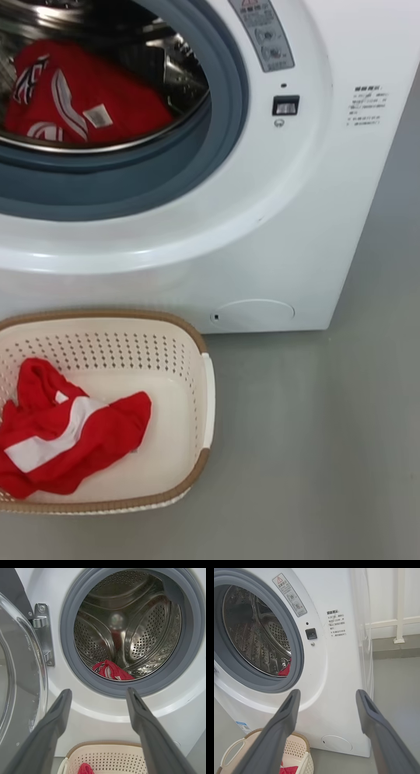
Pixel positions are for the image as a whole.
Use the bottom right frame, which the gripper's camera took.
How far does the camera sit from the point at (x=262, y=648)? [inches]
27.9 inches
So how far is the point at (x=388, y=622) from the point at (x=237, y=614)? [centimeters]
88.7 centimeters
